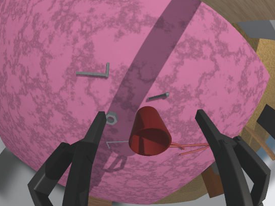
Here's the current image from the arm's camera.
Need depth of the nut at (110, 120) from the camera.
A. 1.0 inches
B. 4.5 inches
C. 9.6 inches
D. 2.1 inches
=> C.
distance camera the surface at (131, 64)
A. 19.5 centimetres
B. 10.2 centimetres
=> A.
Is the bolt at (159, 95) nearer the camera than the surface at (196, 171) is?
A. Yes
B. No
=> A.
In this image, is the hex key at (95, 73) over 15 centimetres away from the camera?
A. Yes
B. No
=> A.
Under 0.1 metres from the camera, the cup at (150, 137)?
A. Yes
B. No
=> B.
